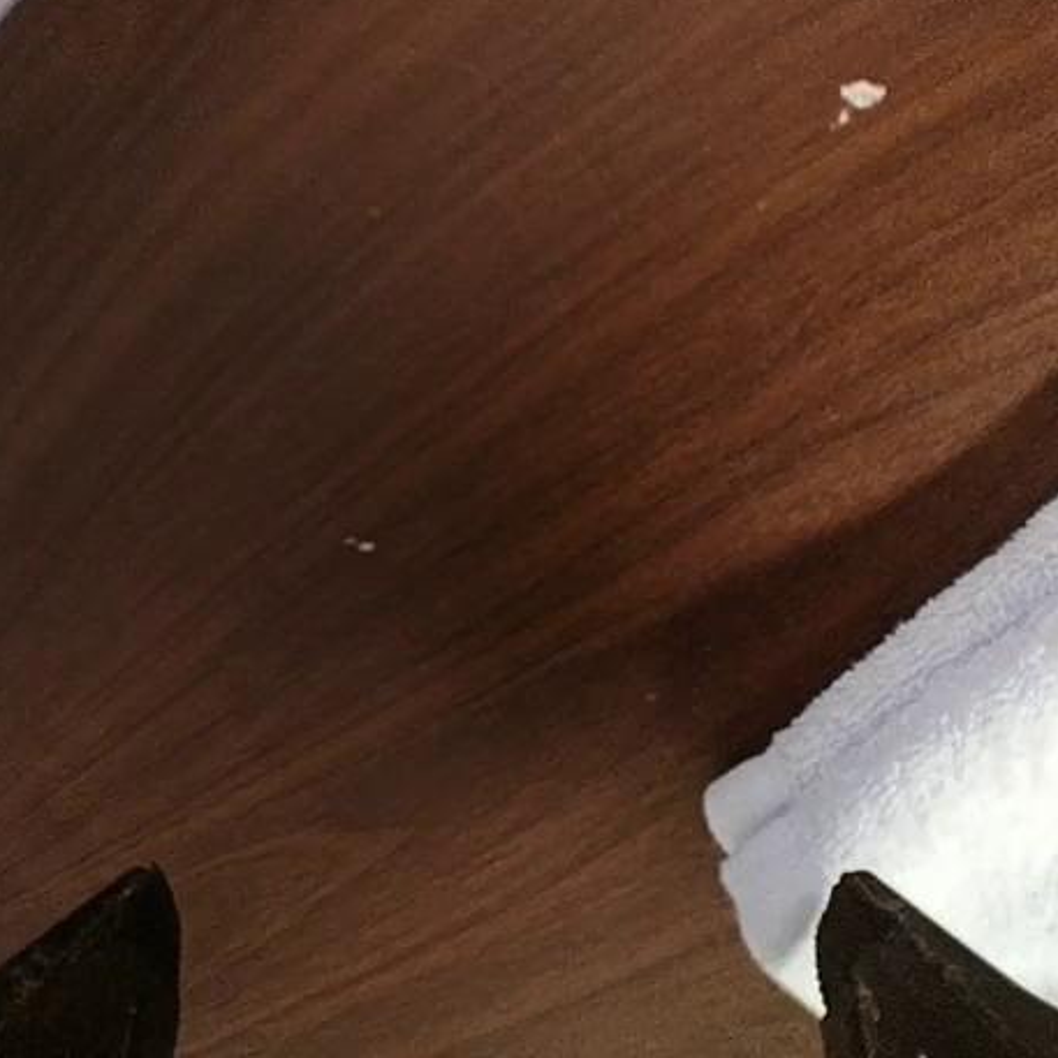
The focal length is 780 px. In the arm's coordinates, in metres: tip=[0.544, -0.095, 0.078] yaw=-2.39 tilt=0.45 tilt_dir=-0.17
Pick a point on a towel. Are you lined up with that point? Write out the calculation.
Towel: at (1008, 762)
Where the gripper would land: (577, 779)
Gap right in the picture ≈ 0.075 m
Gap up in the picture ≈ 0.015 m
Picture right, in the arm's axes = (cos(yaw), sin(yaw)) = (cos(-2.39), sin(-2.39)) = (-0.731, -0.683)
Picture up, in the arm's axes = (-sin(yaw), cos(yaw)) = (0.683, -0.731)
Move = gap right * picture right + gap up * picture up = 0.075 * (-0.731, -0.683) + 0.015 * (0.683, -0.731) = (-0.045, -0.062) m
Target = tip + move = (0.544, -0.095) + (-0.045, -0.062) = (0.499, -0.157) m
Length of the move = sqrt((-0.045)^2 + (-0.062)^2) = 0.077 m
Lined up (within 0.02 m)? 0.077 >= 0.02, so no
